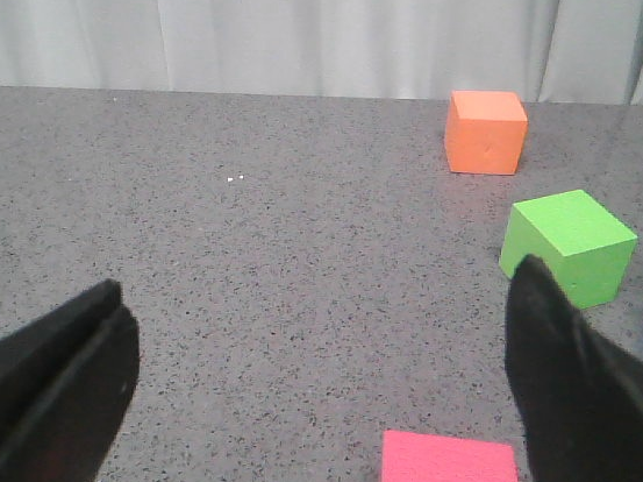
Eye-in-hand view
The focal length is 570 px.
Of the two, pixel (533, 311) and pixel (533, 112), which is closest to the camera?
a) pixel (533, 112)
b) pixel (533, 311)
=> b) pixel (533, 311)
Estimate the camera's range to pixel (459, 476).
a) 0.103 m
b) 0.418 m
c) 0.164 m
d) 0.262 m
=> d) 0.262 m
From this vantage point, how far off is pixel (440, 282)?
a) 0.949 m
b) 4.420 m
c) 2.048 m
d) 0.440 m
=> d) 0.440 m
Estimate, in the real 3D scene, the distance from pixel (545, 96) to pixel (459, 476).
a) 0.235 m
b) 0.534 m
c) 0.354 m
=> b) 0.534 m
Tell me how far into the scene pixel (545, 96) sits, measured from the camera.
a) 0.998 m
b) 0.448 m
c) 0.668 m
=> c) 0.668 m
